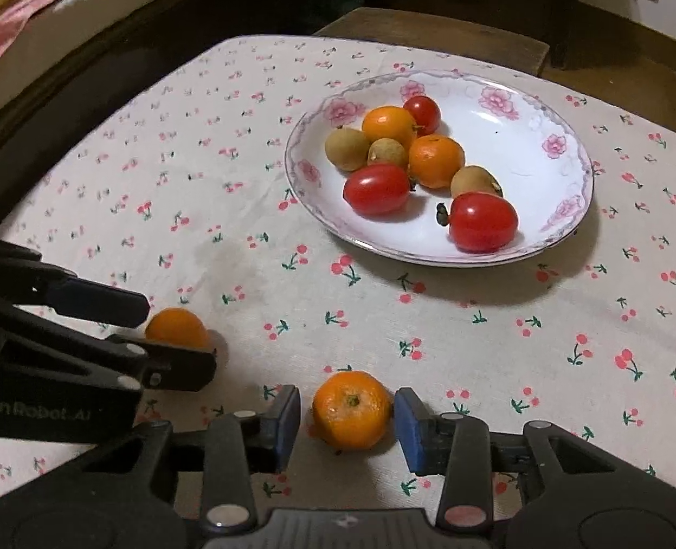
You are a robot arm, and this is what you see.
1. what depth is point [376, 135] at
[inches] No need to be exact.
Approximately 10 inches.
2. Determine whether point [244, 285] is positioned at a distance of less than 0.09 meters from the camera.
Nope.
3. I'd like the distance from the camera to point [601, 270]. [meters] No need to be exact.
Its depth is about 0.20 meters.
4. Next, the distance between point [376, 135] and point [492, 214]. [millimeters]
roughly 95 millimeters
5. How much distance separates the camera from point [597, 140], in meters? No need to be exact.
0.26 meters or so.
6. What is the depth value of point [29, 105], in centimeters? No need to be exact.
That's 31 centimeters.
